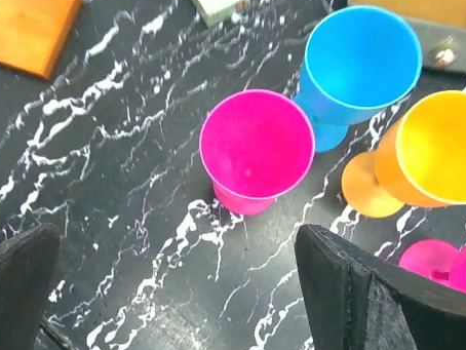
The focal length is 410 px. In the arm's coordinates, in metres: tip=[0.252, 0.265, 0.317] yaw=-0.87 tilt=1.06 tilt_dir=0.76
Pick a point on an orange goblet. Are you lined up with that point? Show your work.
Orange goblet: at (450, 153)
Going straight down, the gripper lands at: (215, 247)
Gap right in the picture ≈ 0.205 m
Gap up in the picture ≈ 0.074 m
Picture right, in the arm's axes = (cos(yaw), sin(yaw)) = (cos(-0.87), sin(-0.87)) = (0.645, -0.764)
Picture up, in the arm's axes = (-sin(yaw), cos(yaw)) = (0.764, 0.645)
Move = gap right × picture right + gap up × picture up = 0.205 × (0.645, -0.764) + 0.074 × (0.764, 0.645) = (0.189, -0.109) m
Goal = tip + move = (0.252, 0.265) + (0.189, -0.109) = (0.441, 0.156) m
Length of the move = √(0.189² + (-0.109)²) = 0.218 m
Lined up (within 0.02 m)? 0.218 ≥ 0.02, so no
